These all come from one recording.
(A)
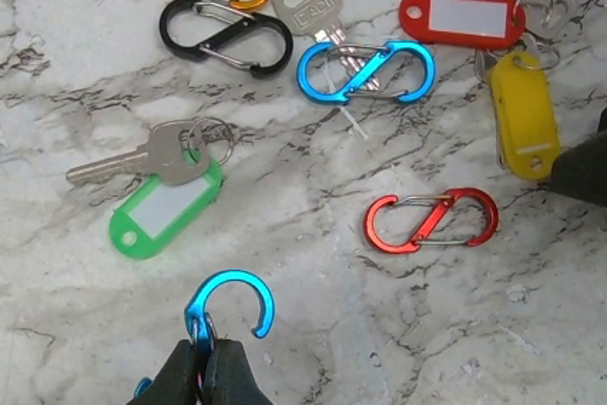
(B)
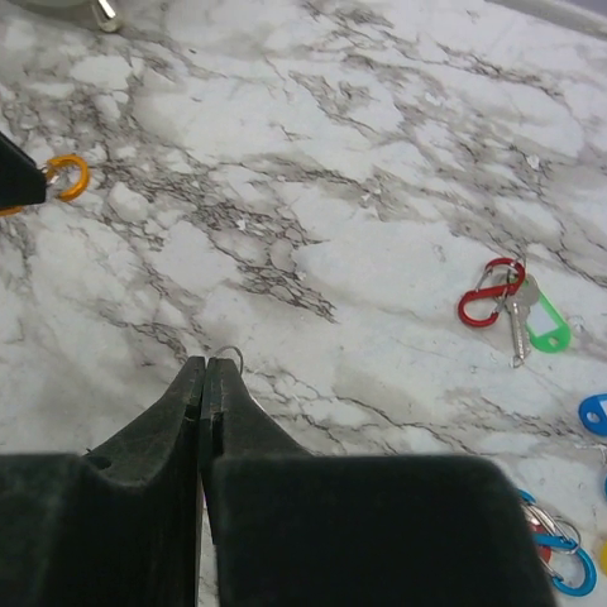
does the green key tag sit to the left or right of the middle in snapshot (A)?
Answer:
Left
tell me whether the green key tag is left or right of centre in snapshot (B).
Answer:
Right
